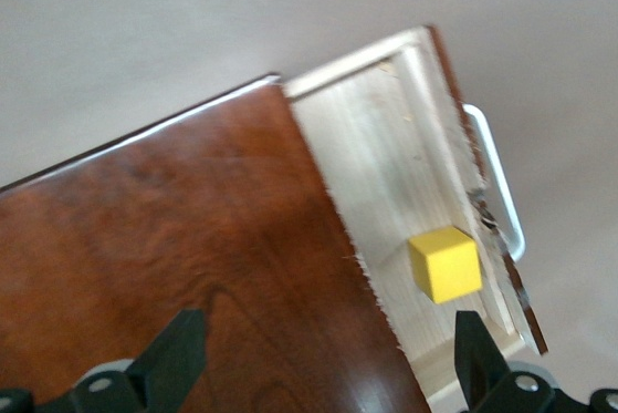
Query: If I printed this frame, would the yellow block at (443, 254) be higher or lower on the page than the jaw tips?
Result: higher
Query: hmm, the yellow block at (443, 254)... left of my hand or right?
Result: right
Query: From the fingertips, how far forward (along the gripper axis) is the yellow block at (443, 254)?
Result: ~215 millimeters
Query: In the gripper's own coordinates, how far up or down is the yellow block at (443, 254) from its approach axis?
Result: down 42 millimeters
